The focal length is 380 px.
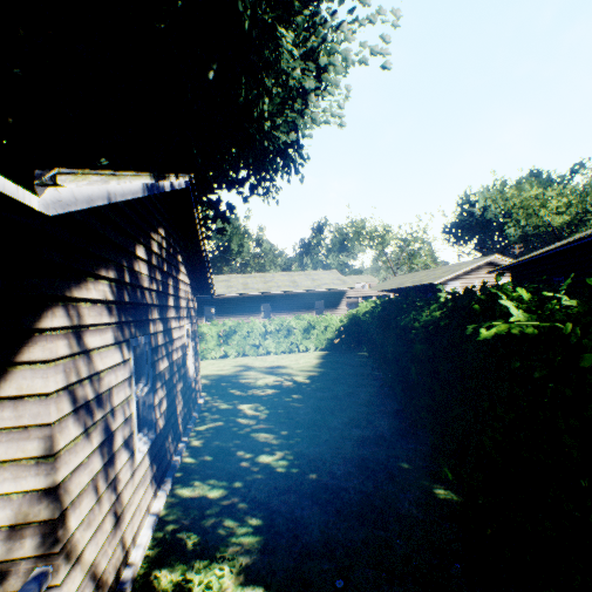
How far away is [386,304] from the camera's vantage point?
428 inches

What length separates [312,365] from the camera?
62.1 feet

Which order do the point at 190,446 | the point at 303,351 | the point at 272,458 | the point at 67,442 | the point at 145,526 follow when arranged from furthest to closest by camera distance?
the point at 303,351
the point at 190,446
the point at 272,458
the point at 145,526
the point at 67,442

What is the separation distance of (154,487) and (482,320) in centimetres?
512

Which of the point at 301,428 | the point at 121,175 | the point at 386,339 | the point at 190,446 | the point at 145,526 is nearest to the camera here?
the point at 121,175

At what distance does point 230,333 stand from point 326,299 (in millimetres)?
13942

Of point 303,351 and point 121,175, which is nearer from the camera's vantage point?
point 121,175

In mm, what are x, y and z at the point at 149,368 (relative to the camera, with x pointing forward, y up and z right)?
(5720, -1128, -2231)

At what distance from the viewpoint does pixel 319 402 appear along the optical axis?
451 inches

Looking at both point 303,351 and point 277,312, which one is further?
point 277,312

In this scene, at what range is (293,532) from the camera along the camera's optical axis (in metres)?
4.87

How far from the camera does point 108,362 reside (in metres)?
3.99

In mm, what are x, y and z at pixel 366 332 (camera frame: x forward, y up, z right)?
(18981, -1910, 3586)

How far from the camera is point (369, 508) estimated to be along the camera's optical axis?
535 centimetres

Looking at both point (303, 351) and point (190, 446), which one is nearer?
point (190, 446)

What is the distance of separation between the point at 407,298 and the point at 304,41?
38.9 ft

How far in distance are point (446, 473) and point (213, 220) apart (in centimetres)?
2065

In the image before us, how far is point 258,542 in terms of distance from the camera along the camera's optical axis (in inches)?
186

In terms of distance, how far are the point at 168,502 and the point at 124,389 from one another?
258 cm

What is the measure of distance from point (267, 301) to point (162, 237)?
27.0 meters

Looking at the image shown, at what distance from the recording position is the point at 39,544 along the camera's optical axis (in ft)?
8.85

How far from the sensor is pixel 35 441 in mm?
2725

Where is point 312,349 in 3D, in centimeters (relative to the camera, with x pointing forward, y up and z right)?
(2392, -353, 107)
